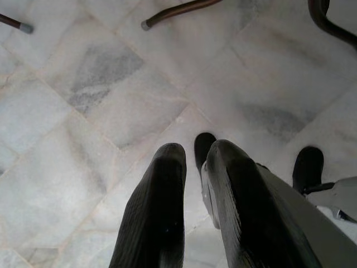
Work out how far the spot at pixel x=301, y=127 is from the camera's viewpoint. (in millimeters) 635 millimeters.
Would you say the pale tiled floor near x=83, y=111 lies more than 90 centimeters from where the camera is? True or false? False.
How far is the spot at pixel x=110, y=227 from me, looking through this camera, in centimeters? 67.6 centimeters.
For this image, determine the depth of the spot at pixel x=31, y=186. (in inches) 27.5 inches.
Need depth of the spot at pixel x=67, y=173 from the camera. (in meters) 0.689 meters.
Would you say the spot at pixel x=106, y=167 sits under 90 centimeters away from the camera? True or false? True.
